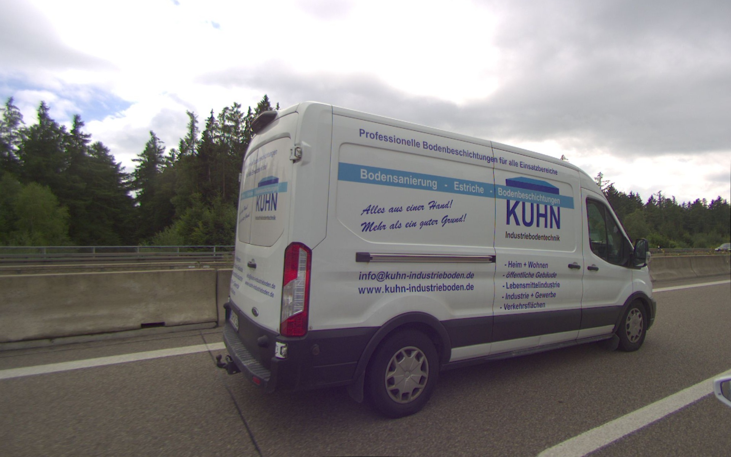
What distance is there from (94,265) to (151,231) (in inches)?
12.5

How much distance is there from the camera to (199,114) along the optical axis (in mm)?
2293

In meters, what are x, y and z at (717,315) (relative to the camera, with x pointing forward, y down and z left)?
(7.13, 1.55, -6.63)

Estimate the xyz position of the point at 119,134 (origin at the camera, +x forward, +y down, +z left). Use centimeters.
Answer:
(207, -51, 137)

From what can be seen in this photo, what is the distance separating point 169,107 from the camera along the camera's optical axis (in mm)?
2226

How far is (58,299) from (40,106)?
952mm

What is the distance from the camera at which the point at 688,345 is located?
5182mm

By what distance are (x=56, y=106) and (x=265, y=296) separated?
1494 mm

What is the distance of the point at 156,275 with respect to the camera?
7.11ft

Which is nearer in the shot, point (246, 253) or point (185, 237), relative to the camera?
point (185, 237)

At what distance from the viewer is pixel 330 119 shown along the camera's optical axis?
2771 mm

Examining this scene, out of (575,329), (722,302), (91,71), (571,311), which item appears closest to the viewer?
(91,71)

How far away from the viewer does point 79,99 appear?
1.99 metres

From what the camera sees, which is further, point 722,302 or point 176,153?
point 722,302

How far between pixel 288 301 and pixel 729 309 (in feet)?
31.3

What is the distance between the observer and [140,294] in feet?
6.90

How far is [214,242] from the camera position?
7.63ft

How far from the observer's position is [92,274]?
6.46ft

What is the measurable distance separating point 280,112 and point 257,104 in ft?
0.51

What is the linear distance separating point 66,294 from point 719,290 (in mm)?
14187

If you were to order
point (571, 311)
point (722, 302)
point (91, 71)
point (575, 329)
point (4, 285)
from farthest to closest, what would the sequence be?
point (722, 302) > point (571, 311) > point (575, 329) > point (91, 71) > point (4, 285)

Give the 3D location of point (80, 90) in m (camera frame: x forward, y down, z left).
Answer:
(2.01, -0.72, 1.55)
